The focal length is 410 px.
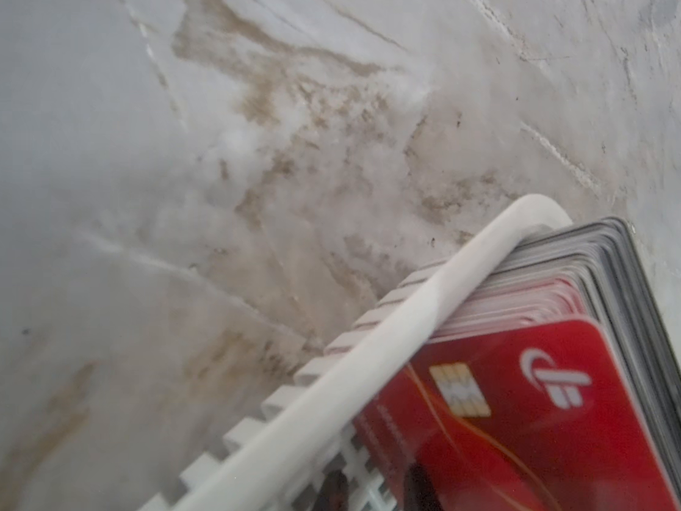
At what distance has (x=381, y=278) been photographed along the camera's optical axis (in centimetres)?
11.2

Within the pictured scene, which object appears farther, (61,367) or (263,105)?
(263,105)

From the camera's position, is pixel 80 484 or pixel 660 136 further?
pixel 660 136

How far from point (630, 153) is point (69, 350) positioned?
0.261 meters

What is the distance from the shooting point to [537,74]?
17.0 centimetres

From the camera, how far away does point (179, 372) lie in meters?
0.083

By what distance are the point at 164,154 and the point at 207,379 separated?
0.143 ft

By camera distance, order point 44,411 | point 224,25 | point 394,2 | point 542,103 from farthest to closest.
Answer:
1. point 542,103
2. point 394,2
3. point 224,25
4. point 44,411

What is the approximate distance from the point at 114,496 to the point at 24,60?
73 millimetres

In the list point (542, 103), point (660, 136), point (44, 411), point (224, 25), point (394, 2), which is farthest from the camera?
point (660, 136)

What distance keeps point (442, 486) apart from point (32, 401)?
0.076 metres

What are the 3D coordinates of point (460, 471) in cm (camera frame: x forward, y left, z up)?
(8.1, -2.4, -4.1)

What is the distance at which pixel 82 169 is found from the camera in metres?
0.079

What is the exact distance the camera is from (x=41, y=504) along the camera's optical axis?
7.0 centimetres

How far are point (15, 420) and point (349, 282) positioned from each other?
0.222ft

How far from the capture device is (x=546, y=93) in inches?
6.82

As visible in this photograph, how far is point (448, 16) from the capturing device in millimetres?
142

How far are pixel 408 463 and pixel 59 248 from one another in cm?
8.1

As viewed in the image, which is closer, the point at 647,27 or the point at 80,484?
the point at 80,484

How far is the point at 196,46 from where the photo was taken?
0.093 m

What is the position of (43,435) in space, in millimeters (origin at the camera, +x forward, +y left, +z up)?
(72, 48, -28)

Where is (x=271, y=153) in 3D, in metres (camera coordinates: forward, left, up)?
(0.100, 0.016, 0.022)

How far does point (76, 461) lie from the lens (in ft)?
0.241
